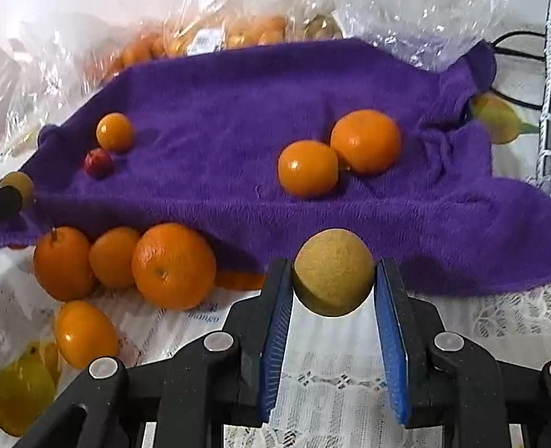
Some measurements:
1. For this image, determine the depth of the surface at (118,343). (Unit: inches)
Approximately 6.7 inches.
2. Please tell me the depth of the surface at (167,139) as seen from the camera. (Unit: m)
Approximately 0.300 meters.
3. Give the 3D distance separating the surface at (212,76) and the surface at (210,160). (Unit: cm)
Approximately 12.7 centimeters.
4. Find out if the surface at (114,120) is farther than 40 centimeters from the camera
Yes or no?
No.
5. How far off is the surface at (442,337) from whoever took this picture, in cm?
Approximately 7.7 centimeters.
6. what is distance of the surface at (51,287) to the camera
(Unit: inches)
Approximately 7.5 inches.
